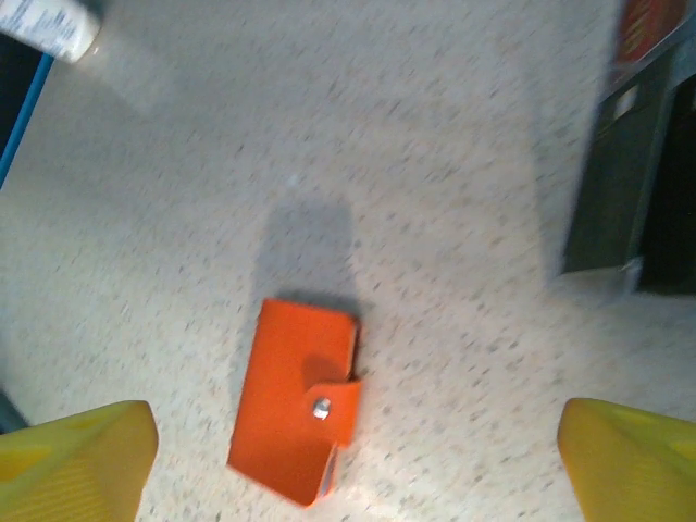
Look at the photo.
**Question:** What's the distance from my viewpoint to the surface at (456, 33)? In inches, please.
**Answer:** 10.0 inches

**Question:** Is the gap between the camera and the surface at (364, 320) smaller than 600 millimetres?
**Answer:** yes

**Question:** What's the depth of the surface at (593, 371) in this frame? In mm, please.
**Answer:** 186 millimetres

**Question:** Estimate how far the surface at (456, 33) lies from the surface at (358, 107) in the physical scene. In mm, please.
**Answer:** 73 millimetres

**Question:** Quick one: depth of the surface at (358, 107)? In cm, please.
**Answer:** 28.0 centimetres

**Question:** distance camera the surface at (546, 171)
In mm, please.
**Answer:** 213 millimetres

